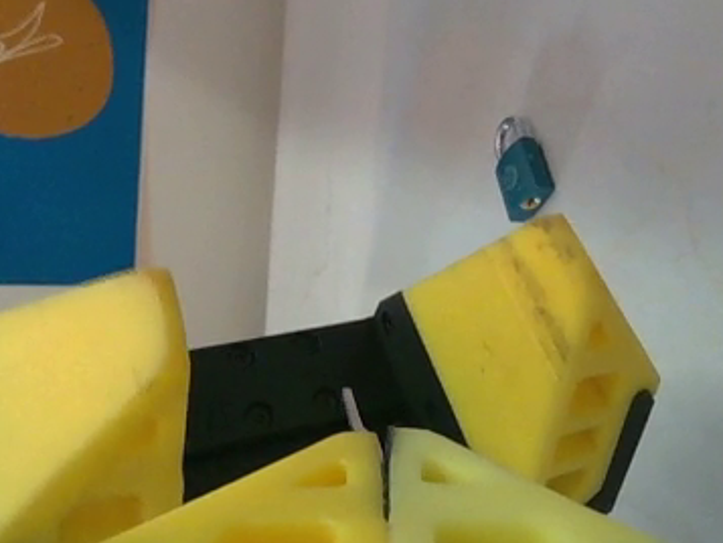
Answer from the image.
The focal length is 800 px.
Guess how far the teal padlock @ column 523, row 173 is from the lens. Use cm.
Approx. 30.4 cm.
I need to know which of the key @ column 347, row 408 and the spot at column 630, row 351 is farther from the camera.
The key @ column 347, row 408.
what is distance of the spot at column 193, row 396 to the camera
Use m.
Approx. 0.175 m.
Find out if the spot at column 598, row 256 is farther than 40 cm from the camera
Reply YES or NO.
NO.
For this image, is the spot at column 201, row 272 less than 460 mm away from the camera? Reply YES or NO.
NO.
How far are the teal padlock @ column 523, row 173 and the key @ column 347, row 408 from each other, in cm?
Approx. 15.4 cm.
